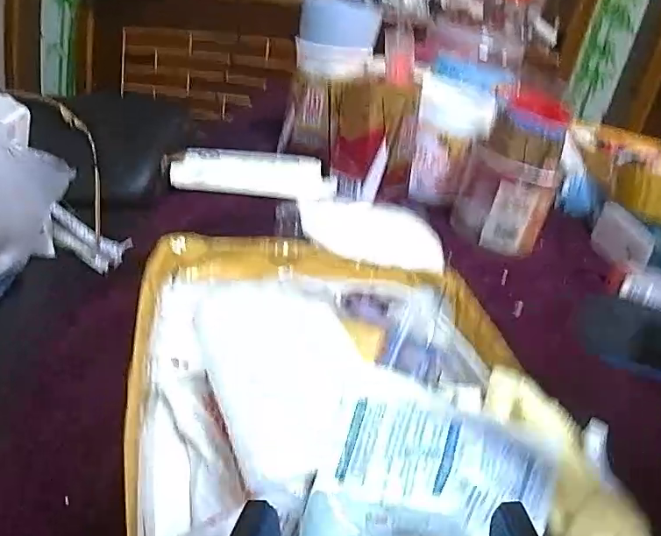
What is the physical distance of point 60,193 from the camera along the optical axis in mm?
795

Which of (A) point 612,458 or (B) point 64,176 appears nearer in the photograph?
(A) point 612,458

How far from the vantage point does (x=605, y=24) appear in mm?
1250

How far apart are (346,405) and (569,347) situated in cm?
23.7

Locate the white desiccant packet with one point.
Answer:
[441, 454]

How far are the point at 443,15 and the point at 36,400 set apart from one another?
1.646 ft

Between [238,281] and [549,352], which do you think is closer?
[238,281]

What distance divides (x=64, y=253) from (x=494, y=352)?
2.661ft

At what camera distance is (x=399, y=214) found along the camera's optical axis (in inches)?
18.34

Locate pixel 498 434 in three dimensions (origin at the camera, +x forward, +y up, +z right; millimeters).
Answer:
(181, -59, 60)

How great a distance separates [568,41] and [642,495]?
1.243 meters

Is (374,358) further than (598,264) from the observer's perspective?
No

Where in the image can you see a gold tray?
[145,412]

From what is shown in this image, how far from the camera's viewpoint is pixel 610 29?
1.257m

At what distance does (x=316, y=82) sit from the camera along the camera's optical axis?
1.480 feet

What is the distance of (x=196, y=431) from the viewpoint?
0.225 metres

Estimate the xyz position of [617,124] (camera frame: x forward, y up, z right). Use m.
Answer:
(1.352, 0.443, 0.793)

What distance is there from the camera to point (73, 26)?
1.303 meters

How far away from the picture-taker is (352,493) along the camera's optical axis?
0.153 m
